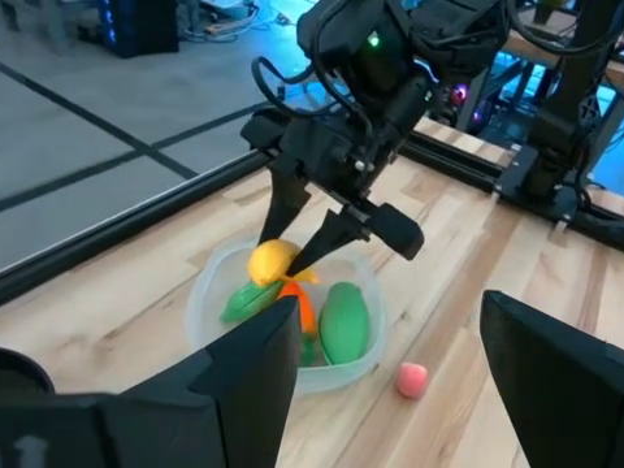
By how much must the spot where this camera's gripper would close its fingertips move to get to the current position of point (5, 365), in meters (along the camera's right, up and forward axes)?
(-0.205, -0.060, 0.163)

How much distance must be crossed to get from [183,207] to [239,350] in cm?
50.0

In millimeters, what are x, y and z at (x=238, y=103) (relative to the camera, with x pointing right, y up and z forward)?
(-497, 898, 2959)

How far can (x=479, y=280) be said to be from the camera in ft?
1.65

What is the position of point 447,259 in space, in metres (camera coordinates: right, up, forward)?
(0.175, -0.033, 0.529)

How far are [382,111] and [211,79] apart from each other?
10.406ft

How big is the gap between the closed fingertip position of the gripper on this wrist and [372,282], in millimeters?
308

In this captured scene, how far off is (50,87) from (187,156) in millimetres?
1195

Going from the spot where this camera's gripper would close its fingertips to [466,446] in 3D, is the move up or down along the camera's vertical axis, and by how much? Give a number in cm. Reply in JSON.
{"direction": "down", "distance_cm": 15.9}

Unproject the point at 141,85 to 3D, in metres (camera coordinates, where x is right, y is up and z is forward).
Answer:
(-1.168, 1.025, 3.013)

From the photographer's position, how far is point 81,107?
104.47 inches

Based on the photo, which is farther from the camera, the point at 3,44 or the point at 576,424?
the point at 3,44

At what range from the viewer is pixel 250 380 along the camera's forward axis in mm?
70

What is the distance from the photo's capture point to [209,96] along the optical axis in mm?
3000

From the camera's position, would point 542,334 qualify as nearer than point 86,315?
Yes

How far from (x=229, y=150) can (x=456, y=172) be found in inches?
76.28

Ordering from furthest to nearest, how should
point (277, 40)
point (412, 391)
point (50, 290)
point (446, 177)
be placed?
1. point (277, 40)
2. point (446, 177)
3. point (50, 290)
4. point (412, 391)

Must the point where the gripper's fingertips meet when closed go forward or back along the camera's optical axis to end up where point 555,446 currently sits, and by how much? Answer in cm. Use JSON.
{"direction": "back", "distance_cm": 3.9}

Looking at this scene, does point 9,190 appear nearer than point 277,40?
Yes

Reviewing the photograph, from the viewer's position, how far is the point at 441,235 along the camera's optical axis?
1.852 feet

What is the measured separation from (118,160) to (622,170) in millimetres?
3211

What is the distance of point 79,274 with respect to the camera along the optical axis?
447mm

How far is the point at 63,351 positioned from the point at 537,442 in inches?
15.81

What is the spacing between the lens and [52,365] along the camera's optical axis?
36.7 centimetres

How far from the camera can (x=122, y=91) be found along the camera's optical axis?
2.89 meters

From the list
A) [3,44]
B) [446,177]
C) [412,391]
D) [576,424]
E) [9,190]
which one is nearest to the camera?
[576,424]

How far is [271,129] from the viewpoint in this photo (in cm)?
37.6
